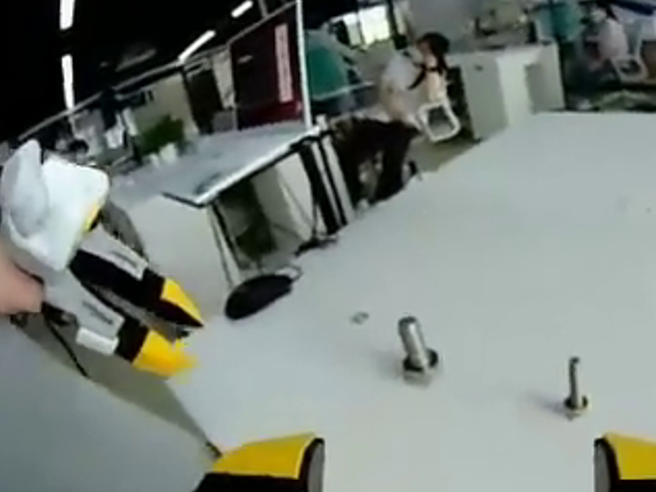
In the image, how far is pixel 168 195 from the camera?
0.854m

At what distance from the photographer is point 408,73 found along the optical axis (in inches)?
102.93

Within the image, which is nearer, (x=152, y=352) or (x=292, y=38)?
(x=152, y=352)

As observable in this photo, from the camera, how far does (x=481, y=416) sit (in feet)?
1.076

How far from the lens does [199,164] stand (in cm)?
96.8

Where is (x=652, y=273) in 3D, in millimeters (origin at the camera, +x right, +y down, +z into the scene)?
(351, 31, 384)

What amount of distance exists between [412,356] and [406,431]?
6.9 cm

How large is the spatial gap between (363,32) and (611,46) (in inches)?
126.20

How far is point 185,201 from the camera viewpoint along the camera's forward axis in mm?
736

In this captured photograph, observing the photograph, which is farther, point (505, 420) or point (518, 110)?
point (518, 110)

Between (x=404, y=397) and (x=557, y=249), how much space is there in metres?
0.285

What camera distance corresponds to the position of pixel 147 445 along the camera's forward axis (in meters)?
0.349

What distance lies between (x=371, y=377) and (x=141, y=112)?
5.058 metres

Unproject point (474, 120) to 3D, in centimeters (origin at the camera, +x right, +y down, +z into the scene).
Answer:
(125.1, -111.1, 358.6)

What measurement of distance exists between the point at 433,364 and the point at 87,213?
1.029 ft

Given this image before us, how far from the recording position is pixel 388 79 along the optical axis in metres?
2.729

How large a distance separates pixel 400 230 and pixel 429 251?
104mm

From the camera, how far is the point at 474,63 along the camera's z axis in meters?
3.332

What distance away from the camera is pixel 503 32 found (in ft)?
13.866

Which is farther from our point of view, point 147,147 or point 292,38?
point 147,147

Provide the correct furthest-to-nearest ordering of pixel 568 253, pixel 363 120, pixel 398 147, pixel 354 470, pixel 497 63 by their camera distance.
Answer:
pixel 497 63 → pixel 363 120 → pixel 398 147 → pixel 568 253 → pixel 354 470

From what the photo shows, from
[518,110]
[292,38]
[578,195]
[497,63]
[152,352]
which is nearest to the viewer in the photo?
[152,352]

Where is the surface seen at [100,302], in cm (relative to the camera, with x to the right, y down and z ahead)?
(-17.1, 4.0, 29.2)
